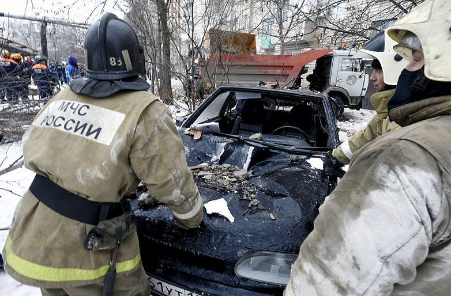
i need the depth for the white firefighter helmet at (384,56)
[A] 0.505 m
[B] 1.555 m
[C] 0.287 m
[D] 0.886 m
[B] 1.555 m
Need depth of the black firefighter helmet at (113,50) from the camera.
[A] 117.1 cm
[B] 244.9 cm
[A] 117.1 cm
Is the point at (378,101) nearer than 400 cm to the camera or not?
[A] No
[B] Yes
[B] Yes
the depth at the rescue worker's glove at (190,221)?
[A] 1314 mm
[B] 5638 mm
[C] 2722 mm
[A] 1314 mm
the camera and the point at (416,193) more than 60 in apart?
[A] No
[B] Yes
[A] No
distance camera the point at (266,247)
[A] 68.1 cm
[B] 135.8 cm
[B] 135.8 cm
